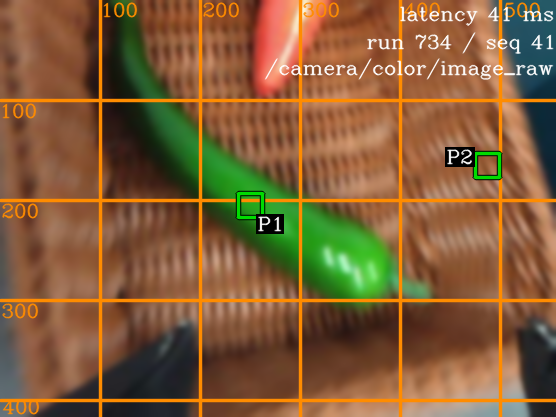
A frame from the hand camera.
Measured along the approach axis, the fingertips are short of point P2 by 16.5 cm.
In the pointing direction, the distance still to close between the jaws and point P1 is 13.1 cm.
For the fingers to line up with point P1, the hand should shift 4.2 cm left.
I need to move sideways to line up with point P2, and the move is 5.3 cm right.
